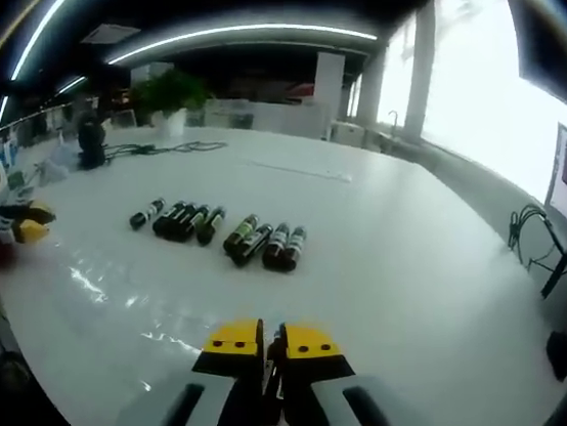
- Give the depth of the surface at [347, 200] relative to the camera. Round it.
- Approximately 0.41 metres.
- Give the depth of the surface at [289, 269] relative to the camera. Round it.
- Approximately 0.22 metres.
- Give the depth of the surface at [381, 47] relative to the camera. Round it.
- Approximately 3.25 metres.
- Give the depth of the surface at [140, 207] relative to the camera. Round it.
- Approximately 0.29 metres.
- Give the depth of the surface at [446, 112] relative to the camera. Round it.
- Approximately 1.41 metres.
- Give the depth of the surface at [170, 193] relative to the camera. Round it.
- Approximately 0.35 metres.
